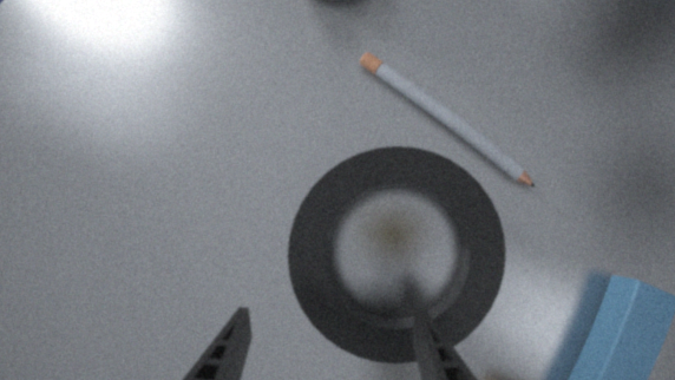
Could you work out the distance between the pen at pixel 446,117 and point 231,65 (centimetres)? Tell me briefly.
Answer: Around 14.4cm.
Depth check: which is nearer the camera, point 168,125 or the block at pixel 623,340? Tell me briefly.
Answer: The nearer one is the block at pixel 623,340.
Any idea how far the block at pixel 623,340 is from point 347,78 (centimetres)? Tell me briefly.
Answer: Just about 22.7cm.
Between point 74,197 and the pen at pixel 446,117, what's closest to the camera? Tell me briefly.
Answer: The pen at pixel 446,117, by the look of it.
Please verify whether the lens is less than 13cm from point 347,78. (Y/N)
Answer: N.
